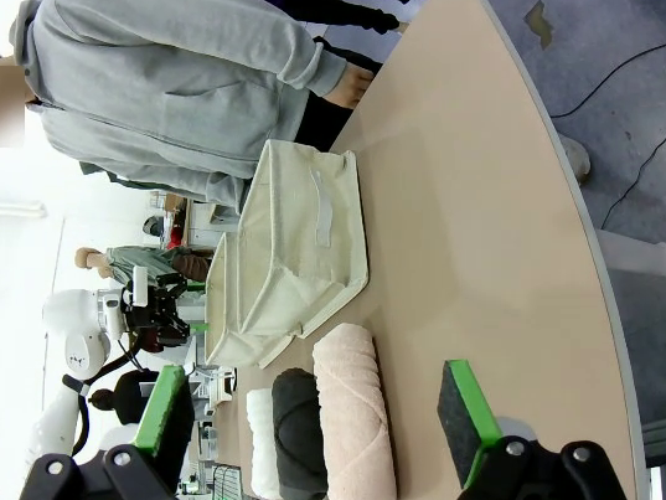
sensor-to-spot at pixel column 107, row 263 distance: 2.5 meters
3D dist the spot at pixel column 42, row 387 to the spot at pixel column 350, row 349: 4.4 meters
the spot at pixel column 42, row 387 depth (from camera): 3.6 meters
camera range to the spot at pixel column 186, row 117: 0.7 meters
